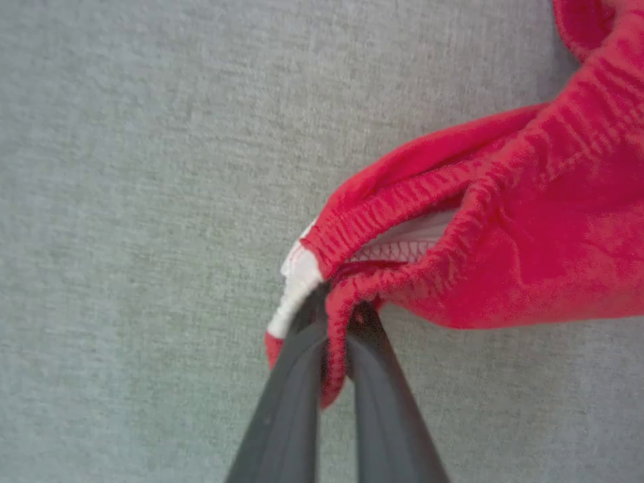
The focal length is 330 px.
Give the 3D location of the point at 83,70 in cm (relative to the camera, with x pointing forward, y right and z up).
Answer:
(11.2, -7.9, 5.7)

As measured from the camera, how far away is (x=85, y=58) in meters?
0.112

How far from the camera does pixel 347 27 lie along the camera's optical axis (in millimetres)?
112

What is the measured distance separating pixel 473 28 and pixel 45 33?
0.147 m

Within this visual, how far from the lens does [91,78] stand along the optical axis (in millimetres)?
111

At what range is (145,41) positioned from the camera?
113 mm

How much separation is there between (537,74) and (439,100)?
0.130 ft

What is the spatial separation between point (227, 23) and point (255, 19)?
0.035 ft

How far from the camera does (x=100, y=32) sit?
4.41 inches

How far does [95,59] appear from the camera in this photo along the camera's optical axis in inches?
4.42

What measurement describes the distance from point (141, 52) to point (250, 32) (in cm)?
3.7

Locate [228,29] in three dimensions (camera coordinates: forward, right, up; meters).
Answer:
(0.114, -0.032, 0.073)

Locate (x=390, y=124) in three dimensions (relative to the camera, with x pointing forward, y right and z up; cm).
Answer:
(11.5, 2.4, 4.2)

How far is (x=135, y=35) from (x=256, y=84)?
4.4 centimetres

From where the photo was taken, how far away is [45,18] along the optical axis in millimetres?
109

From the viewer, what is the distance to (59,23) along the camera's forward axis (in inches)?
4.35

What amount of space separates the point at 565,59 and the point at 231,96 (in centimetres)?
12.5

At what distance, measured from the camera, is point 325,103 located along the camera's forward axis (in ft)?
0.373
